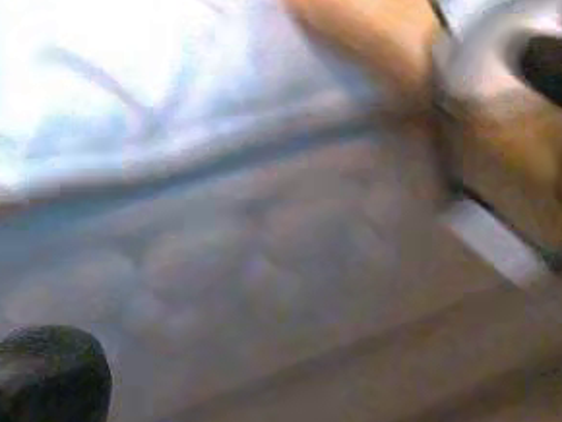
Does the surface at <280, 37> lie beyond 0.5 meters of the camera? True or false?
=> False
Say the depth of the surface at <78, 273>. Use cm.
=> 37.2
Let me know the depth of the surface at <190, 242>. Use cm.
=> 39.6
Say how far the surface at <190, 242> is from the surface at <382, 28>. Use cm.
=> 13.7
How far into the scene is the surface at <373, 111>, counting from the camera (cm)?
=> 39.9
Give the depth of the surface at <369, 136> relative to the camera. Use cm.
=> 40.7
